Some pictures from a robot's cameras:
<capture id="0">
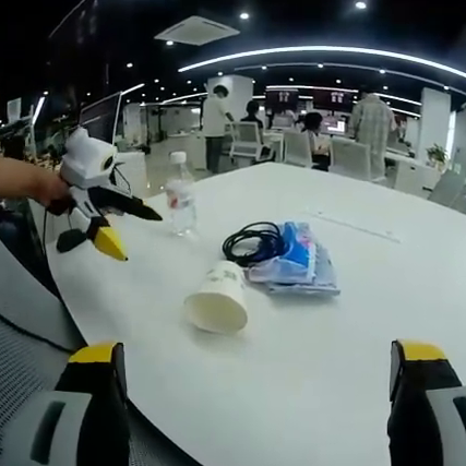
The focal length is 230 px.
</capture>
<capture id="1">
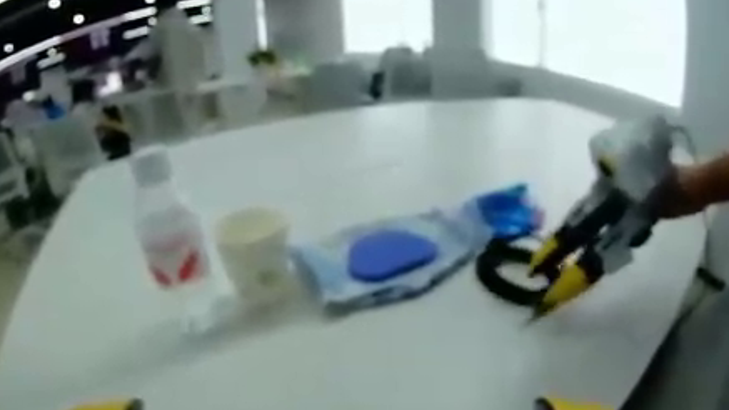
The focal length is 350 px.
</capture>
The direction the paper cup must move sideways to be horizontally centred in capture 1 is right.
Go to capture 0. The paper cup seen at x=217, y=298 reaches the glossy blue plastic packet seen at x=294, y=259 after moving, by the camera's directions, 100 millimetres to the right, 39 millimetres up and 93 millimetres forward.
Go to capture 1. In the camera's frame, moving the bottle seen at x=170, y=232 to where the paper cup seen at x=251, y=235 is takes 58 millimetres to the right, 1 millimetre down and 43 millimetres forward.
